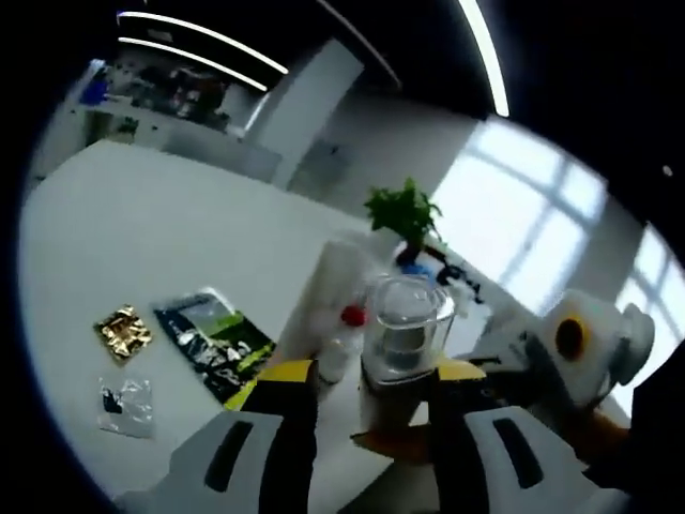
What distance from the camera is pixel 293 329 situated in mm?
157

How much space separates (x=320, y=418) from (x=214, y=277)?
10.03 inches

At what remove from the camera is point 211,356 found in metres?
0.190

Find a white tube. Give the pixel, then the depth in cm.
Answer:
(334, 362), 16.6 cm

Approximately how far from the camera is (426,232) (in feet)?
3.390

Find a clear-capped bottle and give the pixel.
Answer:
(405,327)

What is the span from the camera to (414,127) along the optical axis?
8.048 ft

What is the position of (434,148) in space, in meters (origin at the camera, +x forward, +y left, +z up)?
(2.345, -0.804, 1.355)

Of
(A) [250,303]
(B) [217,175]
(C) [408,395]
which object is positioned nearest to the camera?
(C) [408,395]

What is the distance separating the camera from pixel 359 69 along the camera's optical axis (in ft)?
6.977

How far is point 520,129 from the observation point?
1826 millimetres

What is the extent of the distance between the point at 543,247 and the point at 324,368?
7.913 ft

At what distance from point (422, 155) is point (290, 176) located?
1.689 m

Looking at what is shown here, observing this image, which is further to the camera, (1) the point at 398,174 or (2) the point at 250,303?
(1) the point at 398,174

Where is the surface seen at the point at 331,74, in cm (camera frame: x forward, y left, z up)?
(200.5, 41.1, 226.9)

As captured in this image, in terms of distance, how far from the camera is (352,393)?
0.268 meters

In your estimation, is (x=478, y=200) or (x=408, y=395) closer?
(x=408, y=395)

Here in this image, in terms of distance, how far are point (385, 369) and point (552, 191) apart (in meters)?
2.656

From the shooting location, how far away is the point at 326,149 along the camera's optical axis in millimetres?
3061
